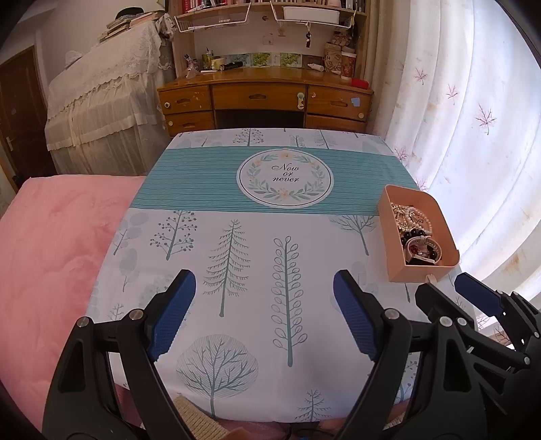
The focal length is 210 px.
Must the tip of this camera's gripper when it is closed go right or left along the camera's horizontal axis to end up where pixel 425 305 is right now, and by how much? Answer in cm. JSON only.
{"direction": "right", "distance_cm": 10.9}

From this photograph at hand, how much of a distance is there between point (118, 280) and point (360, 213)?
44.4 centimetres

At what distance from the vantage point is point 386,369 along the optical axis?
0.142 feet

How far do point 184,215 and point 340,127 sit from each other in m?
0.970

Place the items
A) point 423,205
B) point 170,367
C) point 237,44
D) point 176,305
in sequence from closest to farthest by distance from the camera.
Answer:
point 176,305
point 170,367
point 423,205
point 237,44

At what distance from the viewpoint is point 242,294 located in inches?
10.41

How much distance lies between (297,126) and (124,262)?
3.385 ft

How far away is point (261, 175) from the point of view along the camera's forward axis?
0.437 metres

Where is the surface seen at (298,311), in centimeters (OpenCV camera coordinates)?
(4.3, 12.8, 24.6)

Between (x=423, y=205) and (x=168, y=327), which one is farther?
(x=423, y=205)

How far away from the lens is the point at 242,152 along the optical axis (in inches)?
19.76

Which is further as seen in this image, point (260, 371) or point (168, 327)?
point (260, 371)

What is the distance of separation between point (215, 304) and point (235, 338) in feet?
0.180

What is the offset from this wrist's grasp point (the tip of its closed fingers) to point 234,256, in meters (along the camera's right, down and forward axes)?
(-0.045, 0.031, 0.175)

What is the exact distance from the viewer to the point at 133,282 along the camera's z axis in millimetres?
269

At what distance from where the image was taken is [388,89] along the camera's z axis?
2.223ft

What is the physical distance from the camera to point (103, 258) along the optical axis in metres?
0.438

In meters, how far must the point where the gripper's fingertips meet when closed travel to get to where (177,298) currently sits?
0.061

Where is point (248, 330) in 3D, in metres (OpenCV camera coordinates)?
(-0.021, 0.147, 0.230)

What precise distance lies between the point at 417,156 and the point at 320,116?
1.934 ft

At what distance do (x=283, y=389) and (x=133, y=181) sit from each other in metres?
0.758

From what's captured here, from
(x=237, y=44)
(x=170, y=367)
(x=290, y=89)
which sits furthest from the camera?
(x=237, y=44)

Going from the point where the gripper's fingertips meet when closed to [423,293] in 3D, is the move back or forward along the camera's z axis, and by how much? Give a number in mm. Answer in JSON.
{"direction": "back", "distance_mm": 27}

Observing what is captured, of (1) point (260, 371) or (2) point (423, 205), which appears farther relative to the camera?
(2) point (423, 205)

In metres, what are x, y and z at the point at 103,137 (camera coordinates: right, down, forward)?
(-1.135, -0.528, 1.066)

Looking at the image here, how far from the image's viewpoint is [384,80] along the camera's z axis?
2.313ft

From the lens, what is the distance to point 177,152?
0.520 m
